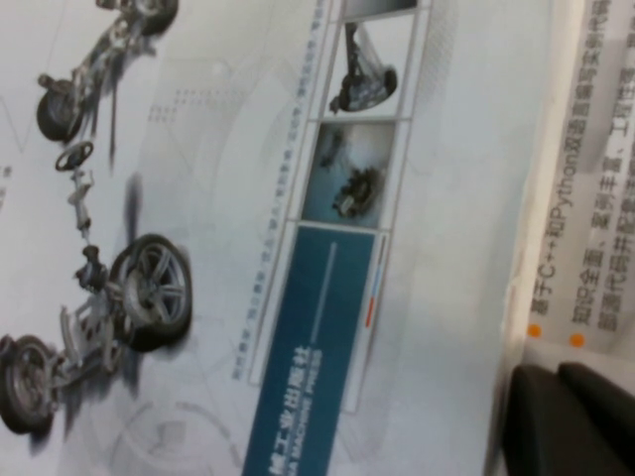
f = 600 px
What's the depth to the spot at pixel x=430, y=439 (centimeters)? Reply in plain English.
The depth is 12.1 cm.
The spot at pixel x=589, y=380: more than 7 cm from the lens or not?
yes
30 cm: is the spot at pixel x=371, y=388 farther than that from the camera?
no
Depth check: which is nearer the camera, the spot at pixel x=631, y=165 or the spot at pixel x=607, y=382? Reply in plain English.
The spot at pixel x=607, y=382 is closer.
